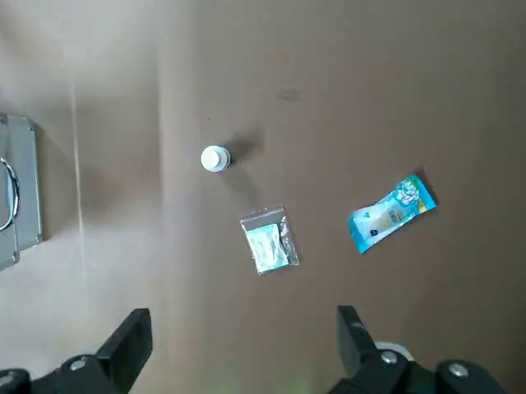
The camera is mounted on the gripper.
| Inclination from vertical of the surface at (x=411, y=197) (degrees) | 87 |
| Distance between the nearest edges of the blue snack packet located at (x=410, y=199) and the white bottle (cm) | 26 |
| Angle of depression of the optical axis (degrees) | 83 |
